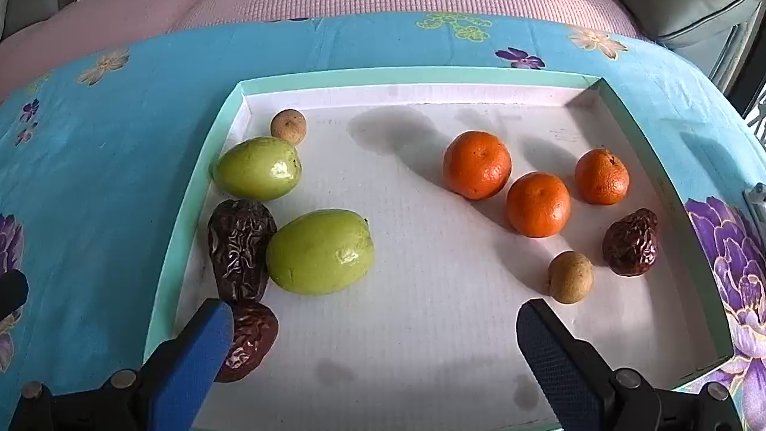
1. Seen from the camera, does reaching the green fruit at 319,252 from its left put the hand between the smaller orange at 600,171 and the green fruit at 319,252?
No.
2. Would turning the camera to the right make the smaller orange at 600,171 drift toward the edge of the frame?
No.
